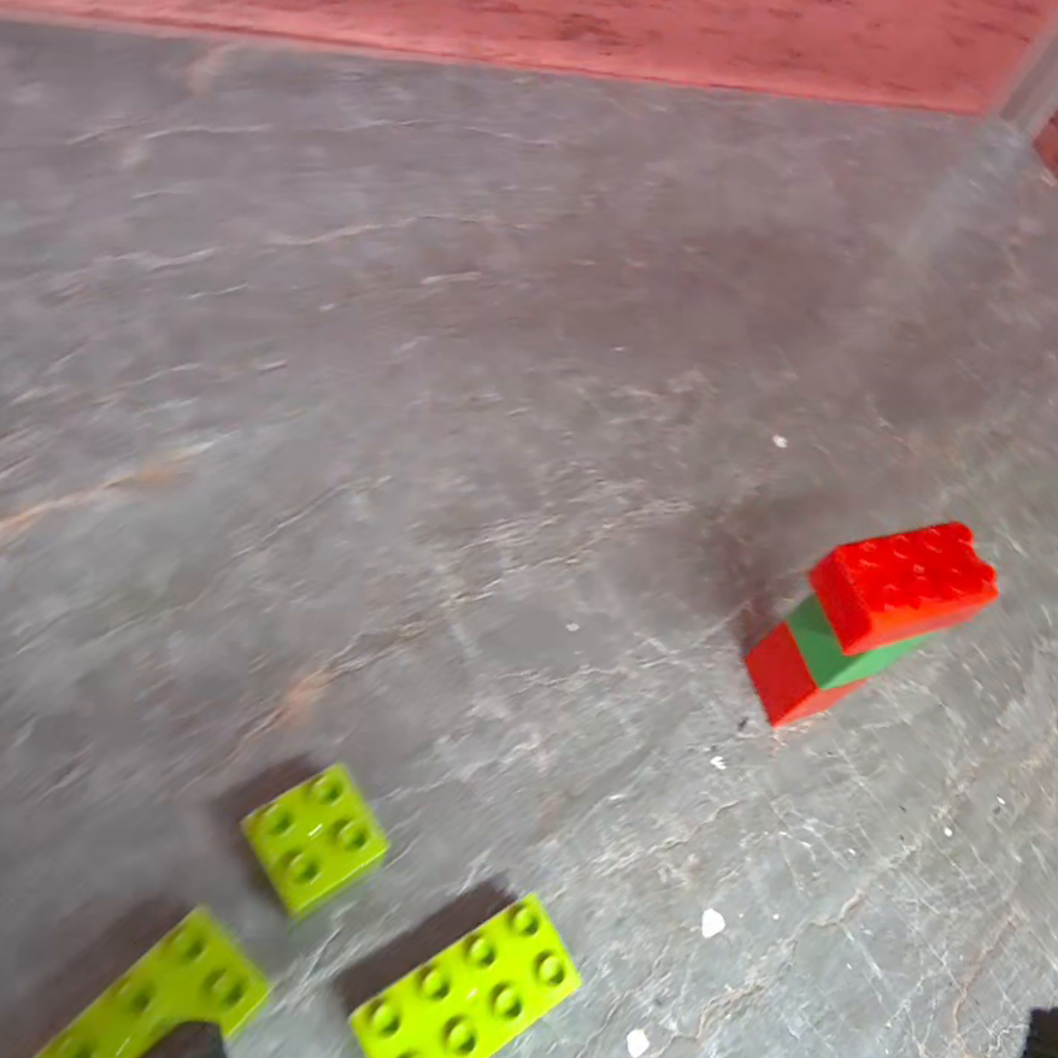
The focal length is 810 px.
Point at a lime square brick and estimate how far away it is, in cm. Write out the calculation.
Pixel: (316, 839)
Edges: (287, 792), (344, 886)
Size in the image = sqrt((344 - 287)^2 + (886 - 792)^2) = 110 px
Actual size: about 3.3 cm
Distance from the camera = focal length * actual size / size in the image = 810 * 3.3 / 110 = 24.3 cm
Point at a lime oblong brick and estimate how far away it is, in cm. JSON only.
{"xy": [195, 980], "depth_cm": 22.4}
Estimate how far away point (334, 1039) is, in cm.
24.6
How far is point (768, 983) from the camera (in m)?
0.30
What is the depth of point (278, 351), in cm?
35.2
